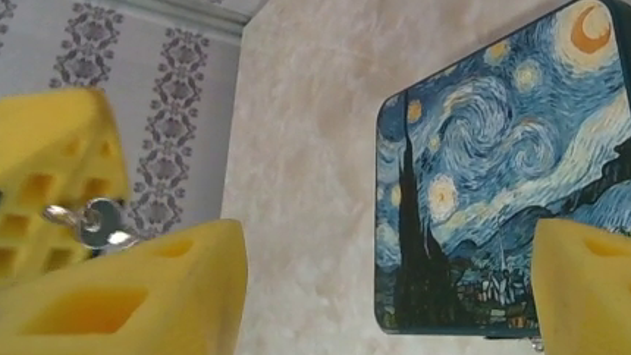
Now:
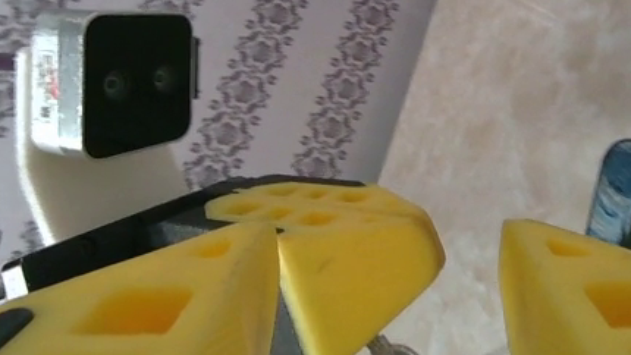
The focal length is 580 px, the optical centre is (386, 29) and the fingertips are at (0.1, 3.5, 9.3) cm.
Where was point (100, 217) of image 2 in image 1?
out of view
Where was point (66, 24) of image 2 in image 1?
out of view
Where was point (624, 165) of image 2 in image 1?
[392, 117]
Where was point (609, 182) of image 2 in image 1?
[384, 136]
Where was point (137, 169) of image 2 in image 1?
out of view
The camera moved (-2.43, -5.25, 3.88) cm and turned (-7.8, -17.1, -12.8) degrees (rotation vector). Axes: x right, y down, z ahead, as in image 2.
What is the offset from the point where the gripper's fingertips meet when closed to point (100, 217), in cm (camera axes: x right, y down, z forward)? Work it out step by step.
In image 1: out of view, so can't triangulate
Estimated depth ≈ 17.1 cm
Right of the camera = (x - centre x) × depth / focal length = (100 - 386) × 17.1 / 580 = -8.4 cm
Down from the camera = (y - centre y) × depth / focal length = (217 - 29) × 17.1 / 580 = 5.5 cm
Offset = (right, down, depth) - fingertips = (-8.4, 5.5, 17.1) - (0.1, 3.5, 9.3) = (-8.5, 2.0, 7.8) cm
Between the fingers? no
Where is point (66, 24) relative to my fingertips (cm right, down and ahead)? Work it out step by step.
In image 1: out of view, so can't triangulate
Estimated depth ≈ 15.8 cm
Right of the camera = (x - centre x) × depth / focal length = (66 - 386) × 15.8 / 580 = -8.7 cm
Down from the camera = (y - centre y) × depth / focal length = (24 - 29) × 15.8 / 580 = -0.1 cm
Offset = (right, down, depth) - fingertips = (-8.7, -0.1, 15.8) - (0.1, 3.5, 9.3) = (-8.8, -3.6, 6.5) cm
Between the fingers? no
